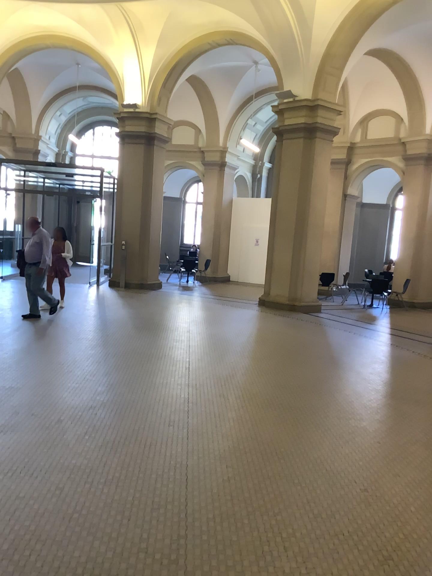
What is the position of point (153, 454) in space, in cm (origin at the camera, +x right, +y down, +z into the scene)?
(-44, 123, 342)

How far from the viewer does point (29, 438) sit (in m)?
3.53

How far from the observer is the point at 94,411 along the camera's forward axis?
13.5ft

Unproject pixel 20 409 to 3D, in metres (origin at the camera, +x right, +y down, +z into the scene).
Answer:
(-1.65, 1.08, 4.05)

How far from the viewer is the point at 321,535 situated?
261 centimetres

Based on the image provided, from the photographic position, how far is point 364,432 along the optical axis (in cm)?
408

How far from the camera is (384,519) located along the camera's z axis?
2.81 metres

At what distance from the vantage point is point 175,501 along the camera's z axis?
2.84 meters

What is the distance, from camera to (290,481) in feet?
10.3

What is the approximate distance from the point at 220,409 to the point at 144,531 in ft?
6.14

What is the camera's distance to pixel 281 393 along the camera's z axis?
4887 mm

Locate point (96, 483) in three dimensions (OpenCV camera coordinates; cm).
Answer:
(-74, 126, 297)

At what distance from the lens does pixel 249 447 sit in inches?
142

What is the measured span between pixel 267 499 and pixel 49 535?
1.26 metres
